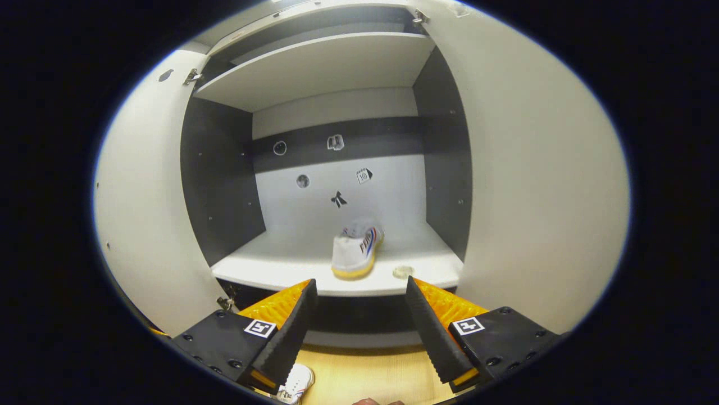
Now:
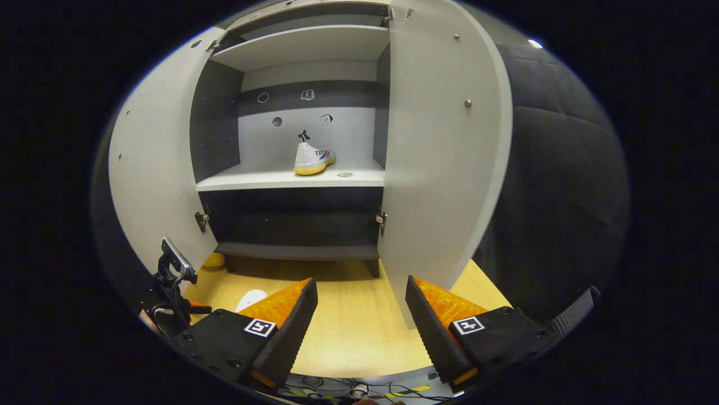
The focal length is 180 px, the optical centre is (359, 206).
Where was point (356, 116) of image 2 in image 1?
[401, 169]
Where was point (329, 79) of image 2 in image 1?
[359, 120]
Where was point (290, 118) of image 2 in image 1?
[318, 176]
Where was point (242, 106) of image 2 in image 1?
[256, 159]
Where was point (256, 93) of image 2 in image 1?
[272, 142]
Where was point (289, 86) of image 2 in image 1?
[310, 133]
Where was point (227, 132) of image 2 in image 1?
[243, 195]
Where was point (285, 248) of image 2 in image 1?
[328, 341]
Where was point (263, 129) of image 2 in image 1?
[287, 191]
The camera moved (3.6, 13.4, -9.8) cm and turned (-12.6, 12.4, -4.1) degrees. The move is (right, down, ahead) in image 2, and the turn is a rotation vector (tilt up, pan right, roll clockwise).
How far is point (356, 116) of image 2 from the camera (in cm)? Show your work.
Match in image 1: (401, 169)
Lens distortion: too large to triangulate
Depth ≈ 53.2 cm
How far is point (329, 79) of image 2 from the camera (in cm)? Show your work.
Match in image 1: (359, 120)
Lens distortion: too large to triangulate
Depth ≈ 45.4 cm
